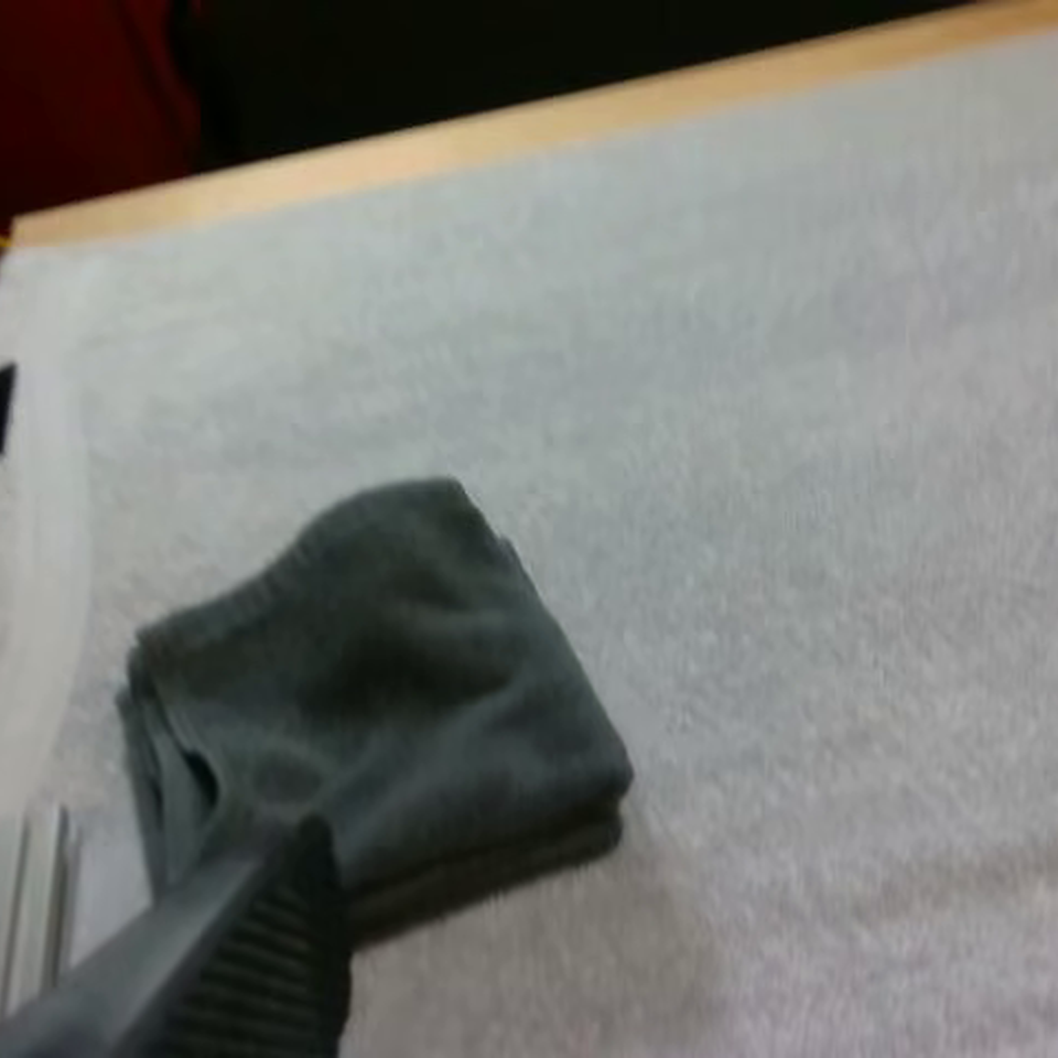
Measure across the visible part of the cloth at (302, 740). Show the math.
Physical size: about 15.6 cm
Endpoints: (140, 801), (568, 642)
Size in the image = sqrt((568 - 140)^2 + (801 - 642)^2) = 457 px
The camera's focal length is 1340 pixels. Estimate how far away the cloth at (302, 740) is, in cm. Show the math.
Distance = focal length * physical size / size in the image = 1340 * 15.6 / 457 = 45.7 cm
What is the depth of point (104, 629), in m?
0.548
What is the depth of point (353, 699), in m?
0.452
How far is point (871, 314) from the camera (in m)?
0.626
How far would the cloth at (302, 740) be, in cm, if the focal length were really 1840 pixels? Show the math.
Distance = focal length * physical size / size in the image = 1840 * 15.6 / 457 = 62.8 cm
